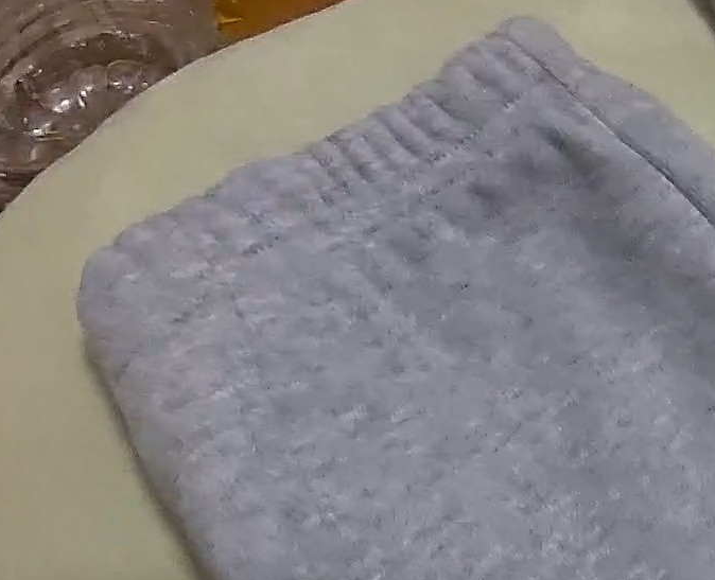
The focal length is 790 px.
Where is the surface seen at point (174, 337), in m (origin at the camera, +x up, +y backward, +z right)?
(-0.010, -0.176, -0.041)

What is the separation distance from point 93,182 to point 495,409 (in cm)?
13.2

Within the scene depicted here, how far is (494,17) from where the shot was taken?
0.805 feet

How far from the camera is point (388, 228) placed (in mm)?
185

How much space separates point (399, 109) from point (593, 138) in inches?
1.87

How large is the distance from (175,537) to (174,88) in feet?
0.447

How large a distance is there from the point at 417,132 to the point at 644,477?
0.321 feet

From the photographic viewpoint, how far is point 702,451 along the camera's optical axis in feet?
0.571

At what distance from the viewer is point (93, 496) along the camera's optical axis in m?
0.181

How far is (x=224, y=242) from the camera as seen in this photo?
183 millimetres

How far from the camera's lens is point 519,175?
188mm

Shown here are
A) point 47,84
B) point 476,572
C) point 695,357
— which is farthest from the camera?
point 47,84

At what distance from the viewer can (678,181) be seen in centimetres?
18.7

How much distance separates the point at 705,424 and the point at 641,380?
20 millimetres

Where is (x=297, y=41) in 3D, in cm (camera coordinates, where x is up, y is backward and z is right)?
(8.0, -24.5, -2.0)

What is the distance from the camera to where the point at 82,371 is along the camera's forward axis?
0.644 feet

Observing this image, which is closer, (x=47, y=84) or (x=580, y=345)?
(x=580, y=345)

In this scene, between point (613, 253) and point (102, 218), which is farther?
point (102, 218)

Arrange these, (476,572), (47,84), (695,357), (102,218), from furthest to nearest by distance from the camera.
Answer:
(47,84) > (102,218) > (695,357) > (476,572)

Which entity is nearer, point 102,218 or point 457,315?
point 457,315

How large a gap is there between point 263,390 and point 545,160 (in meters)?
0.086

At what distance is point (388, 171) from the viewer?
187 millimetres

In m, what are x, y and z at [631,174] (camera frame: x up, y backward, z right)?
(0.030, -0.185, 0.066)
